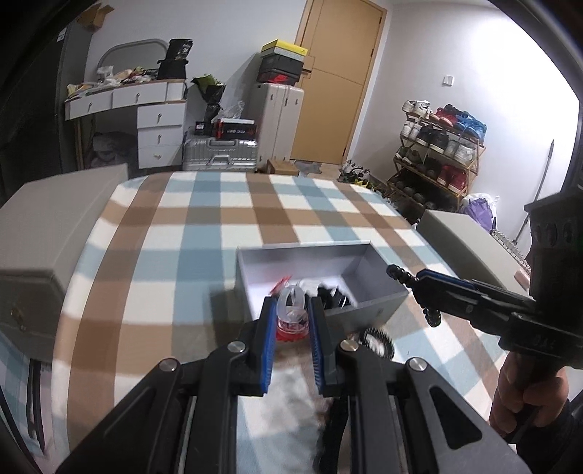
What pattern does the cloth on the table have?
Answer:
It has a checked pattern of brown, white and grey-blue squares and bands.
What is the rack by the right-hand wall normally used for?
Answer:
It is used for storing shoes.
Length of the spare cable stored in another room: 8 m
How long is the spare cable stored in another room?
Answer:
The spare cable is 8 m long.
Quick one: depth of the point at (379, 339)? Use a full sentence.
Answer:
From the viewpoint of this photo, the point at (379, 339) is 24.3 cm away.
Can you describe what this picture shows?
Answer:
A black robot gripper reaches over a table with a checked cloth and an open grey box holding a few small items, in a room with a desk, a door and a shoe rack.
